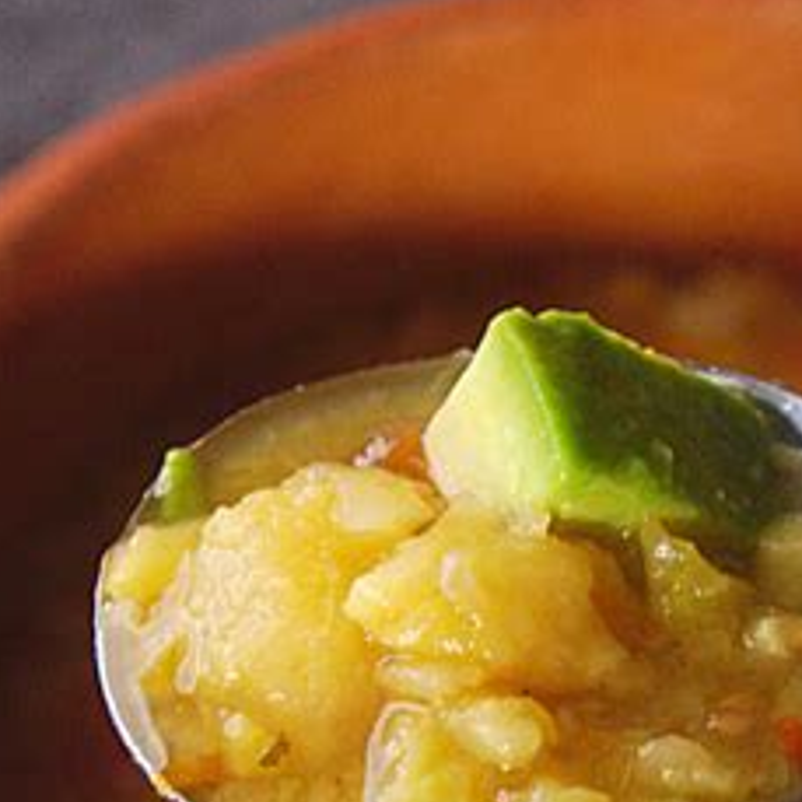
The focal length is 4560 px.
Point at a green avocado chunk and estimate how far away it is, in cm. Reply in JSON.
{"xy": [604, 436], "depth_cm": 30.4}
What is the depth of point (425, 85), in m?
0.402
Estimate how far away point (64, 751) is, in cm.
38.8
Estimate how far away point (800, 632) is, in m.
0.309
